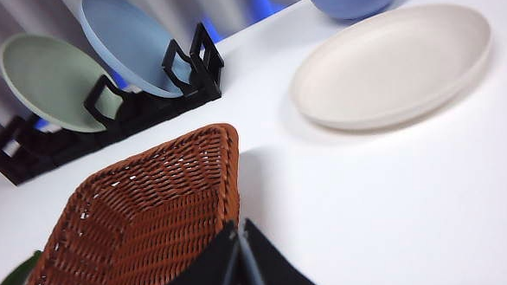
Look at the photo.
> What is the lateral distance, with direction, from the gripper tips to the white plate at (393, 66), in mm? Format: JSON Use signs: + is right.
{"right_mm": 169}
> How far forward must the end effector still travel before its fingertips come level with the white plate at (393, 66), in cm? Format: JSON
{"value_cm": 33.3}
